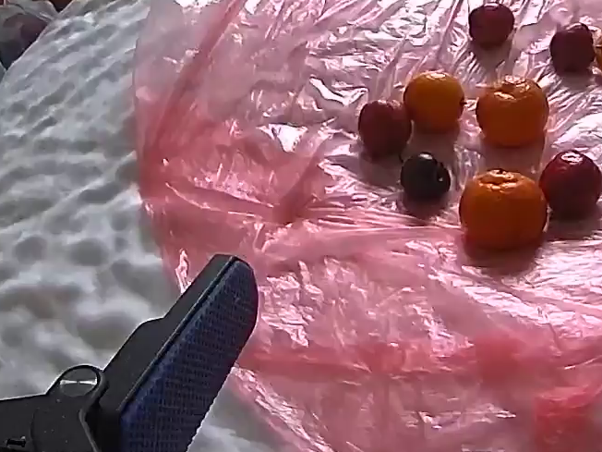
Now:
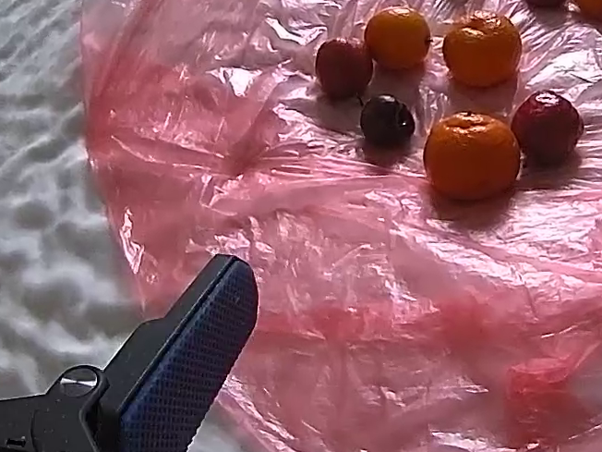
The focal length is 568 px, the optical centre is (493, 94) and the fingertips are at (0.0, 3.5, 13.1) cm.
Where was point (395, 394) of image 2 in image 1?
[433, 418]
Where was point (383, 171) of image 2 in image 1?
[422, 222]
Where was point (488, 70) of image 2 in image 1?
[518, 131]
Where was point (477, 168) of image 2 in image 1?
[508, 220]
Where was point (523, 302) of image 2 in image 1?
[549, 338]
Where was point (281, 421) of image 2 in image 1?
[327, 442]
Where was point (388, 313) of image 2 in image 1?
[427, 348]
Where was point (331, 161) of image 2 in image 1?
[373, 213]
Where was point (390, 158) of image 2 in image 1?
[428, 211]
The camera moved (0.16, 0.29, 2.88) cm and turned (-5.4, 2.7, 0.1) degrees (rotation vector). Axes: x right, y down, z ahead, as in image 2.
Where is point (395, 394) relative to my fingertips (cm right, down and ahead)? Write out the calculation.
In image 1: (433, 418)
Lens distortion: too large to triangulate
Estimated depth ≈ 18.1 cm
Right of the camera ≈ -3.5 cm
Down from the camera ≈ 10.7 cm
From the fingertips = (right, down, depth) - fingertips = (-3.5, 10.7, 18.1) - (0.0, 3.5, 13.1) = (-3.5, 7.2, 5.0) cm
Between the fingers? no
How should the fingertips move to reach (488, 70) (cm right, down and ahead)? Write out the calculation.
In image 1: (518, 131)
Lens distortion: small
Corrected for the turn = (518, 131) rotated by (5.4, -2.7, -0.1) degrees = (491, 77)
Shift in y = 77 - 70 = 7 px, too small to triangulate
Estimated depth ≈ 31.7 cm
Right of the camera = (x - centre x) · depth / focal length = (488 - 493) · 31.7 / 568 = -0.3 cm
Down from the camera = (y - centre y) · depth / focal length = (70 - 94) · 31.7 / 568 = -1.3 cm
From the fingertips = (right, down, depth) - fingertips = (-0.3, -1.3, 31.7) - (0.0, 3.5, 13.1) = (-0.3, -4.8, 18.6) cm
Between the fingers? no
